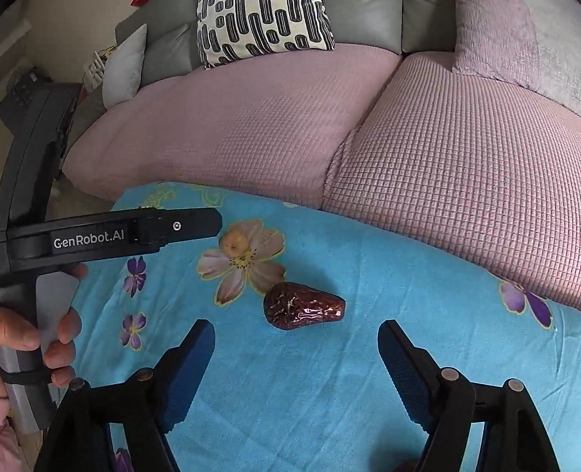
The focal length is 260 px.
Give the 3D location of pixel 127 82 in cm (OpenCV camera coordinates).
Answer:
(-75.5, -73.2, 84.0)

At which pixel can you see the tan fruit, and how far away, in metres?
(234, 243), 0.231 metres

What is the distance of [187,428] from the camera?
151 mm

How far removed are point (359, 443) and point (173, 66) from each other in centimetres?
122.6

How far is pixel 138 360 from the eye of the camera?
0.193 metres

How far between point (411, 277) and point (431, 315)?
0.033m

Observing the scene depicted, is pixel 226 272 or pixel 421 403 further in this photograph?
pixel 226 272

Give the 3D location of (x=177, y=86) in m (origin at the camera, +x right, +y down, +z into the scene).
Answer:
(-0.327, -0.443, 0.597)

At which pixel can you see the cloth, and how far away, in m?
(337, 405), 0.139 m

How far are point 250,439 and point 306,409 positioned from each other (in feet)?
0.165

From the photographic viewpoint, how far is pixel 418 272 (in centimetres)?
16.9

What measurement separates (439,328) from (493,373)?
5.7cm

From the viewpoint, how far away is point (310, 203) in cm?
28.8

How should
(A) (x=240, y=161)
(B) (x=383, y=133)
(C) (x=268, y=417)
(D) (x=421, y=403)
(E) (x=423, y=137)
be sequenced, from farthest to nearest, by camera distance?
(A) (x=240, y=161), (B) (x=383, y=133), (E) (x=423, y=137), (C) (x=268, y=417), (D) (x=421, y=403)

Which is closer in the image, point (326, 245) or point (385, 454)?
point (385, 454)

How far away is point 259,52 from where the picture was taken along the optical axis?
49.8cm

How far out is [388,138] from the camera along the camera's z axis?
265 millimetres

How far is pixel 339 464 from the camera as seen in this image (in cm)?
11.5

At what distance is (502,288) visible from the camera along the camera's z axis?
5.68 inches
